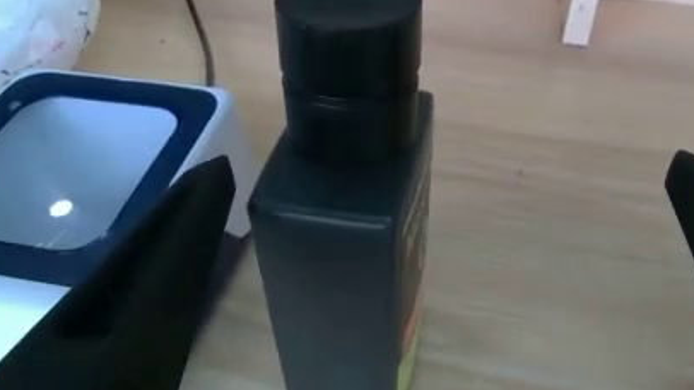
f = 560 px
What's the depth to the spot at (19, 185)?
=> 20.4 cm
Please tell me the depth of the spot at (510, 223) as seen from the camera.
=> 26.1 cm
depth from camera for the spot at (455, 257)
=> 24.8 cm
Estimate the camera's range to the spot at (308, 279).
=> 13.3 cm
Need to know the nearer one: the spot at (390, 248) or the spot at (578, 103).
=> the spot at (390, 248)
What's the camera's distance to the spot at (205, 231)?
=> 10.9 cm
